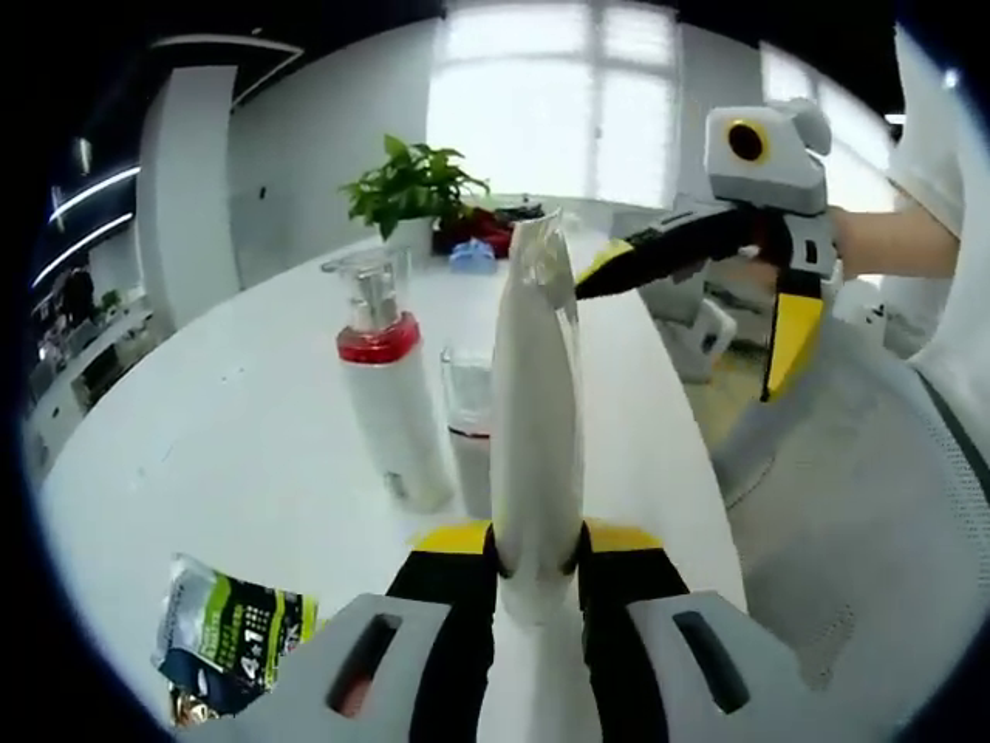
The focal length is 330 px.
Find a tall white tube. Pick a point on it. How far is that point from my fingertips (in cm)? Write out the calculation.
Where the fingertips would meet: pixel (520, 507), depth ≈ 12.4 cm
Tall white tube: pixel (537, 463), depth ≈ 7.5 cm
Forward = object depth − fingertip depth = 7.5 − 12.4 = -4.9 cm
Right of the fingertips ≈ 0.5 cm
Down from the fingertips ≈ -3.1 cm
Straight-line distance = √(forward² + right² + down²) = √((-4.9)² + 0.5² + (-3.1)²) = 5.8 cm
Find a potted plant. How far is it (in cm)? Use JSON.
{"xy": [410, 194], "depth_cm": 65.9}
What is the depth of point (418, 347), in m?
0.16
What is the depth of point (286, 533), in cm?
17.1
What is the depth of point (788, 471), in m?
0.18
